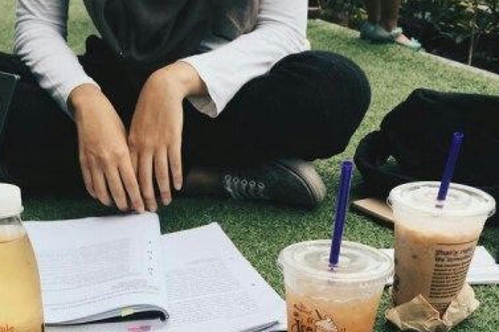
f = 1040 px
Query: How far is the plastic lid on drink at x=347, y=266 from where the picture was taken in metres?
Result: approx. 0.933 m
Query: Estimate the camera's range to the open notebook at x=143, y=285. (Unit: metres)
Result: approx. 1.104 m
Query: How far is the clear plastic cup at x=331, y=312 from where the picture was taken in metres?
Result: approx. 0.937 m
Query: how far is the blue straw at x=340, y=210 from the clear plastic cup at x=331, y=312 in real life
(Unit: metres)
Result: approx. 0.100 m
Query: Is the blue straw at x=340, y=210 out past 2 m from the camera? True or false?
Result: false
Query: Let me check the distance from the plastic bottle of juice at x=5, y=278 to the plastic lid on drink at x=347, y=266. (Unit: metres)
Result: approx. 0.305 m
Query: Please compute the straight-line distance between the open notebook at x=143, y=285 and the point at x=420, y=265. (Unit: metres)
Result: approx. 0.287 m
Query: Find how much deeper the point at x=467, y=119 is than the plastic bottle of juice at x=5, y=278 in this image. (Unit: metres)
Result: approx. 0.469 m
